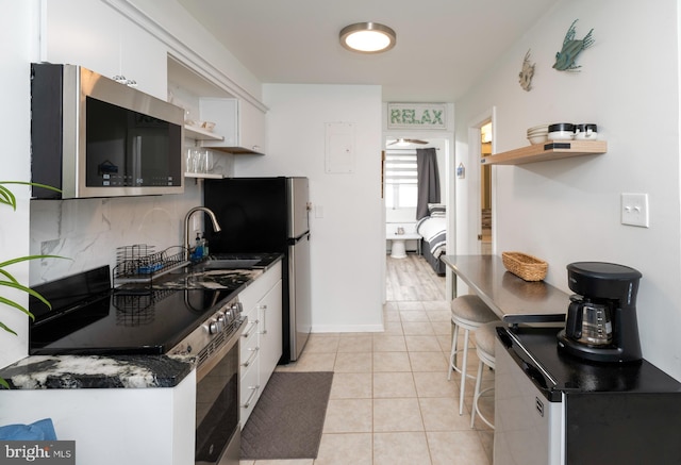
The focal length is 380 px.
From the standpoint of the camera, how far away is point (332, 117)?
365cm

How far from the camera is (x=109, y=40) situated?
141 centimetres

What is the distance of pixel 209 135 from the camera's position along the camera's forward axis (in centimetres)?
247

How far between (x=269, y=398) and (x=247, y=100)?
224 centimetres

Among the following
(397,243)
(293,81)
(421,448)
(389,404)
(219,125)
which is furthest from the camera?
(397,243)

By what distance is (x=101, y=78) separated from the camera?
124 centimetres

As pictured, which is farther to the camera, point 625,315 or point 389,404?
point 389,404

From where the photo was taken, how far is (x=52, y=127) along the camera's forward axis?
3.67ft

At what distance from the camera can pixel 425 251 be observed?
7.48m

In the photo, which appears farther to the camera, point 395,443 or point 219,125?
point 219,125

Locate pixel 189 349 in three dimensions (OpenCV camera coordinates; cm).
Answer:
(-51, 40, 129)

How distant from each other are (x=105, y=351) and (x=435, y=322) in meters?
3.35

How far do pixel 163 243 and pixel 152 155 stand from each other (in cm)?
99

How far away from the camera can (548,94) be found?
2150 mm

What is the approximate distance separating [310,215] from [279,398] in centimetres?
173

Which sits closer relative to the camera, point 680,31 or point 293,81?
point 680,31

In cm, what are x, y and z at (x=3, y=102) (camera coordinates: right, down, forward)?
(-92, -35, 104)

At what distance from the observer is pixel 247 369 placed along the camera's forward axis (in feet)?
6.93

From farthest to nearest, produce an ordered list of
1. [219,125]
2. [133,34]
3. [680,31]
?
[219,125]
[133,34]
[680,31]

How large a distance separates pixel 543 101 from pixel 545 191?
0.52 m

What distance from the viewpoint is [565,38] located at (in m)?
1.96

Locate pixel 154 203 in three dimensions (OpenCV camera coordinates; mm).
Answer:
(-1112, -172, 2299)

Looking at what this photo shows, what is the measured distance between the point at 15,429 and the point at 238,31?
2367 millimetres
